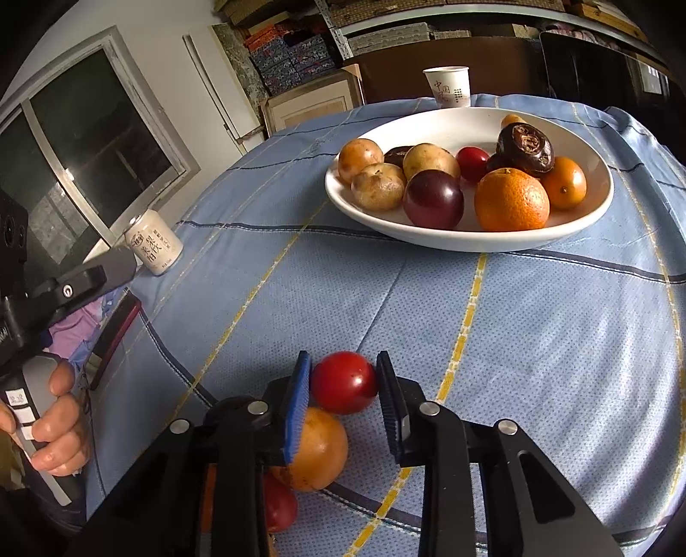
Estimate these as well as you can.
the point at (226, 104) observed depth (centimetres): 112
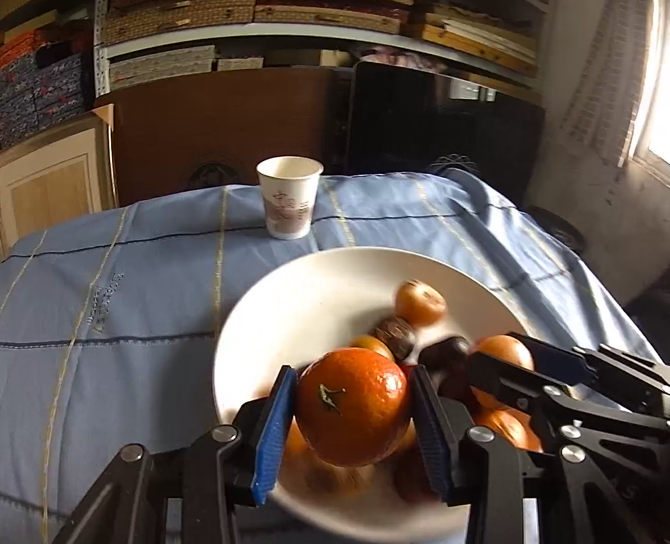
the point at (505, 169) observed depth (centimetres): 128
